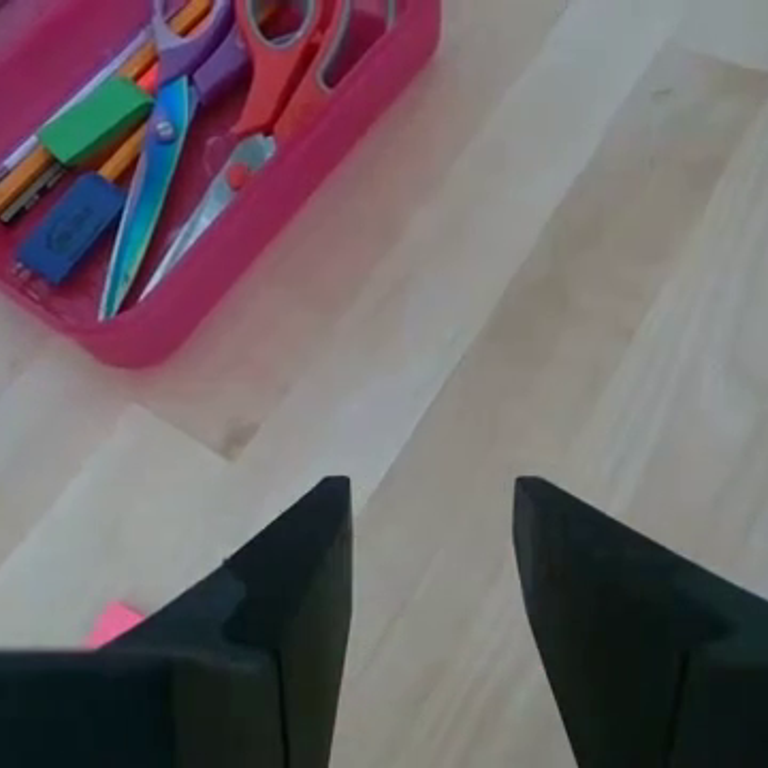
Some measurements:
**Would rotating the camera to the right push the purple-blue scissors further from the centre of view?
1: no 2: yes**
2: yes

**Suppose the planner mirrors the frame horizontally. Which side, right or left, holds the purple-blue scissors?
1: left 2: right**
2: right

